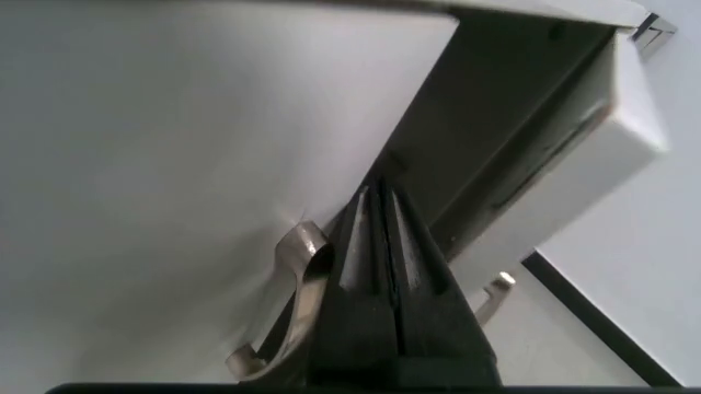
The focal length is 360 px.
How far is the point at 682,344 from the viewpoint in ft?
2.488
